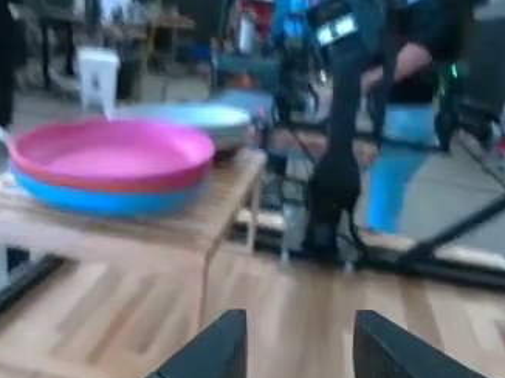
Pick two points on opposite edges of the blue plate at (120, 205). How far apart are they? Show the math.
Physical size ≈ 15.2 cm
Edges: (22, 188), (192, 202)
Apparent size = sqrt((192 - 22)^2 + (202 - 188)^2) = 171 px
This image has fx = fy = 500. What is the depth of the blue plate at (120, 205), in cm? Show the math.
Distance from the camera = focal length * physical size / apparent size = 500 * 15.2 / 171 = 44.4 cm
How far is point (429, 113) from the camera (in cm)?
186.0
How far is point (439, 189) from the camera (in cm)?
385.3
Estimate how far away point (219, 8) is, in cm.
433.3
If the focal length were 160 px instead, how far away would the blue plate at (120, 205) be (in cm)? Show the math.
Distance from the camera = focal length * physical size / apparent size = 160 * 15.2 / 171 = 14.2 cm
